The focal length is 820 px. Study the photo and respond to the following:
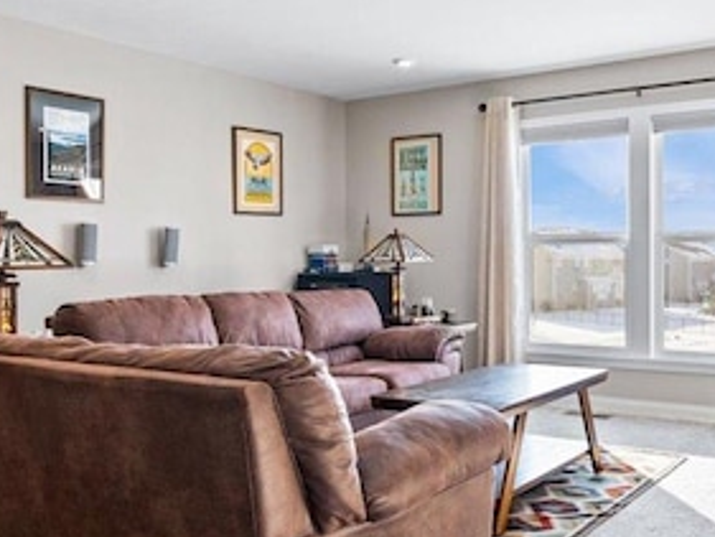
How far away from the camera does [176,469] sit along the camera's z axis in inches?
72.6

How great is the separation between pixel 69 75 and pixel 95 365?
350 centimetres

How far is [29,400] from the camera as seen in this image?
2.18 meters

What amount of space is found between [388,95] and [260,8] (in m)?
2.39

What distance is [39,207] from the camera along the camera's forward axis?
4.96 m

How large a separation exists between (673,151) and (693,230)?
565 mm

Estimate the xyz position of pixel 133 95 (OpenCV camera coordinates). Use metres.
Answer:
(-1.42, -1.12, 5.45)

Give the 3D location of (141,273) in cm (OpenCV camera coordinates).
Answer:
(-137, 2, 550)

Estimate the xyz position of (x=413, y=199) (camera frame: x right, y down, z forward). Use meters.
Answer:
(0.47, -0.56, 6.61)

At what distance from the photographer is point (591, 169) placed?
5.82 meters

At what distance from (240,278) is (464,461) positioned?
4118 mm

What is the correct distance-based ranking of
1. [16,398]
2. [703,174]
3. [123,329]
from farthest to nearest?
[703,174] > [123,329] > [16,398]

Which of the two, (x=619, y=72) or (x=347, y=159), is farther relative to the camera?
(x=347, y=159)

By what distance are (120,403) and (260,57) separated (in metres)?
4.08

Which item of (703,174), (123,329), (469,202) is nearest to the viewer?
(123,329)

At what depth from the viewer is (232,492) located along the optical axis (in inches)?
68.6

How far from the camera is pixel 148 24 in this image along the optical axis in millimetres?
4905

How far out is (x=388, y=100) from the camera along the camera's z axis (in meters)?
6.79

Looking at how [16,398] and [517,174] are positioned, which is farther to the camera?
[517,174]

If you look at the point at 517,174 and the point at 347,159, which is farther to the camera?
the point at 347,159

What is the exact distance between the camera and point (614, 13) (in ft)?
14.6

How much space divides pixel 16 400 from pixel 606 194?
14.8 ft

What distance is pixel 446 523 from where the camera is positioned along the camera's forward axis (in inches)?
85.9
